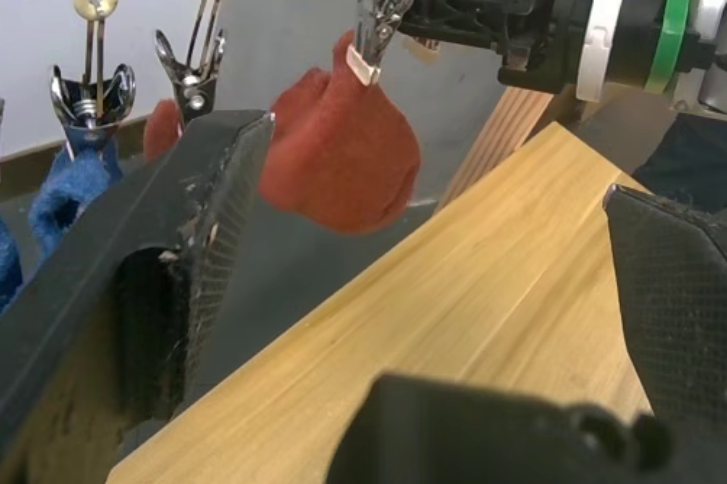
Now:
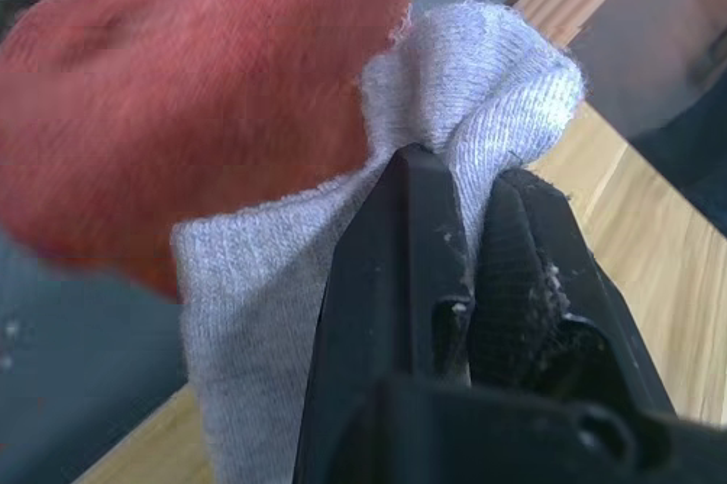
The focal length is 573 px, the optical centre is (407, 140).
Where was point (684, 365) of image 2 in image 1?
hidden
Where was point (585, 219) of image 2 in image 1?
[588, 219]
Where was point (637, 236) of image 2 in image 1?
hidden
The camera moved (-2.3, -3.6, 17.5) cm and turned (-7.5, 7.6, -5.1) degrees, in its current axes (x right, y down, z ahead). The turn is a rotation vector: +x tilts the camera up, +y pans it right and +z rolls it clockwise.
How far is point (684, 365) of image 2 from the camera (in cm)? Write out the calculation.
In image 1: hidden, so can't triangulate
Depth by eye ≈ 33.6 cm
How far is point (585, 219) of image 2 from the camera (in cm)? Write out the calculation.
In image 1: (588, 219)
Lens distortion: small
Corrected for the turn = (588, 219) rotated by (7.5, -7.6, 5.1) degrees = (502, 154)
Shift in x = 502 − 585 = -83 px
Pixels from centre = 502 − 407 = 95 px
Depth = (focal length × move right − pixels from centre × move ahead) / shift = (573 × (-2.3) − 95 × 17.5) / (-83) = (-1317.9 − 1662.5) / (-83) = -2980.4 / (-83) = 35.9 cm
